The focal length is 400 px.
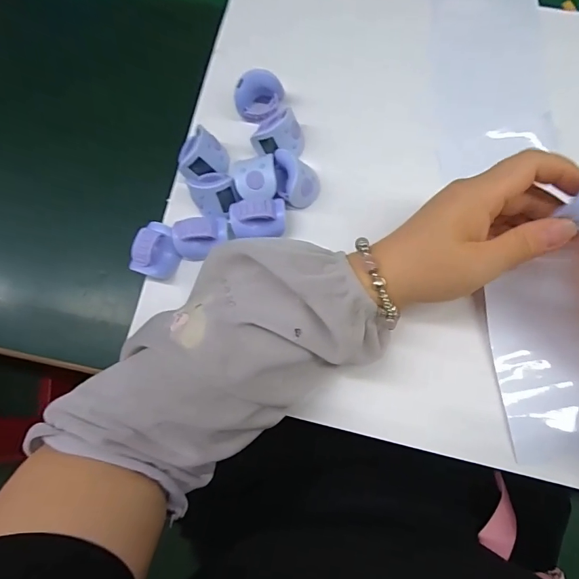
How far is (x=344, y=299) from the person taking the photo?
0.783 feet

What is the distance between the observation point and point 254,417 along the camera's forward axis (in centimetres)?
25.6

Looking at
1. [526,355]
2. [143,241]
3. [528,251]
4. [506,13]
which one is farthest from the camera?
[506,13]

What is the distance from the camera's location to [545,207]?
242mm

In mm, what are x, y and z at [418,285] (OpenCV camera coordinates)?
(79, -2, 240)

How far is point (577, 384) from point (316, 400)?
7.36 inches

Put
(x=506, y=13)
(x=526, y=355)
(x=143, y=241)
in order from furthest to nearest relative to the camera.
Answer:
(x=506, y=13), (x=143, y=241), (x=526, y=355)

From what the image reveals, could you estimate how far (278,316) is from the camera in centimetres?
24.3

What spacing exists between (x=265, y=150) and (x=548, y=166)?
20.2 centimetres

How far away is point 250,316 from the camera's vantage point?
246 millimetres

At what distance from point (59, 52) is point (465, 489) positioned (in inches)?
30.85

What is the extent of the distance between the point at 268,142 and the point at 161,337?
171 mm

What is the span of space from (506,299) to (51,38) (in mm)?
707

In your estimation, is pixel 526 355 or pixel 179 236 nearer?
pixel 526 355

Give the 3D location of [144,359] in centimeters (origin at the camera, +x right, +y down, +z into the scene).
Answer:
(-9.0, 4.6, 26.3)

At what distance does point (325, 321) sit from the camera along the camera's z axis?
23.3 cm

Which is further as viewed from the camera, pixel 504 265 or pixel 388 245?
pixel 388 245

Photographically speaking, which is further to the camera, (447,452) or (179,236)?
(179,236)

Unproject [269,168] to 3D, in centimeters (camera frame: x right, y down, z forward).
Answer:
(-1.3, -8.7, 31.8)

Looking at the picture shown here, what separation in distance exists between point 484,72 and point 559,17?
6.6cm

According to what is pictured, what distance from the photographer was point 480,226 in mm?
230

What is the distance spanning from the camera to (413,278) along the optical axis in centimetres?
24.0

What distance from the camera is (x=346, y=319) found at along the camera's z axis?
0.24m
